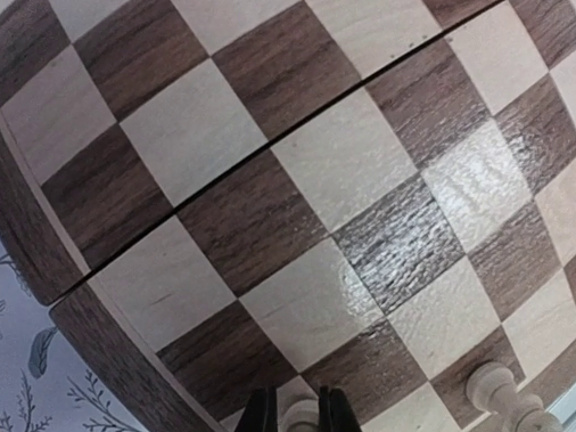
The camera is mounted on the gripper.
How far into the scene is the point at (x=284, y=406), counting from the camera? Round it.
It's 11 cm away.

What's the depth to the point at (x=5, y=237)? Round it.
Roughly 10 cm from the viewpoint.

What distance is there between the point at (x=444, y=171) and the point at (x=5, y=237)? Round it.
roughly 13 cm

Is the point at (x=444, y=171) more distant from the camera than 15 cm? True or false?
false

